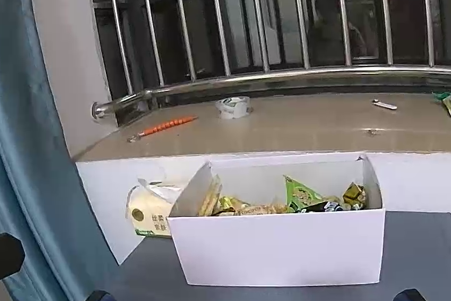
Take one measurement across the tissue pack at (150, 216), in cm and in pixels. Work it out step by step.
Real size ≈ 10.6 cm
Opposite edges: (148, 236), (156, 181)
Size in the image = √((156 − 148)² + (236 − 181)²) = 56 px
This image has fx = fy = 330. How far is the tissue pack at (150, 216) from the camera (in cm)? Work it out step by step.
Depth = focal length × real size / size in the image = 330 × 10.6 / 56 = 62.5 cm
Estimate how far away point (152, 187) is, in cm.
60.0
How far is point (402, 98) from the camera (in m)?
0.892
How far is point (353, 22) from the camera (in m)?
0.867
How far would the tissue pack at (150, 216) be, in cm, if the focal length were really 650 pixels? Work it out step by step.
Depth = focal length × real size / size in the image = 650 × 10.6 / 56 = 123.0 cm
